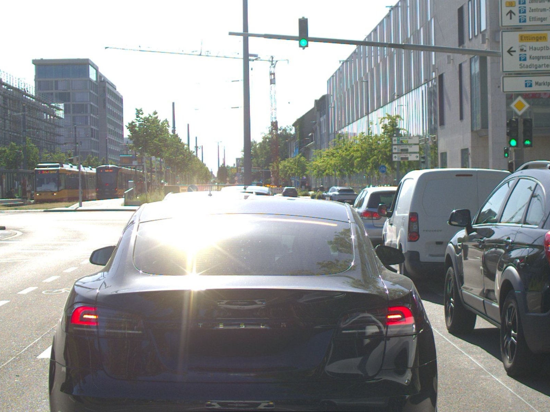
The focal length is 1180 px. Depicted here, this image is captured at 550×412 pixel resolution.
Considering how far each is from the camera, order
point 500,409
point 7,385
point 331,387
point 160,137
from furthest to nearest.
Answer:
1. point 160,137
2. point 7,385
3. point 500,409
4. point 331,387

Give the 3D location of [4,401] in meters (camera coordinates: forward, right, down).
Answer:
(8.34, -1.92, 1.38)

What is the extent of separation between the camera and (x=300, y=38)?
1298 inches

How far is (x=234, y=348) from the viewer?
5432 mm

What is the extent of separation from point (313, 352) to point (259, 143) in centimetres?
6329

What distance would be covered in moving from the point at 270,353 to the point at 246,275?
9.61 ft

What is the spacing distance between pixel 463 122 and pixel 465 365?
70563 mm

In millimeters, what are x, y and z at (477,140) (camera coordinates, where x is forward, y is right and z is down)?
(74703, 12845, -4111)

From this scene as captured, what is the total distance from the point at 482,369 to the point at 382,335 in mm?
4637

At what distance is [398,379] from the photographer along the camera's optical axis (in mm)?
5453

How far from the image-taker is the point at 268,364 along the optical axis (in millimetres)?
5419

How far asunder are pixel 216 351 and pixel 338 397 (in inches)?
23.6

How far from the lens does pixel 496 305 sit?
1035cm

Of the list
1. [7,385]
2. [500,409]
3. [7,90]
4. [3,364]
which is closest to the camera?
[500,409]

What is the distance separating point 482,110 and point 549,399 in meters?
66.1

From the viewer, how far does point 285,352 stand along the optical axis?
5404 mm

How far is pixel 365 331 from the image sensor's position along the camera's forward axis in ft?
17.5

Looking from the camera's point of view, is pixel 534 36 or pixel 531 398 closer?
pixel 531 398

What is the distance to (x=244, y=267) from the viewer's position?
8.17 meters

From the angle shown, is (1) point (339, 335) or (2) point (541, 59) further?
(2) point (541, 59)

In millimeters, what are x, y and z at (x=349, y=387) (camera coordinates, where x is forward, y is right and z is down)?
(5272, 332, 807)

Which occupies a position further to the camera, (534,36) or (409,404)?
(534,36)

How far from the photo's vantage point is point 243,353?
5353mm
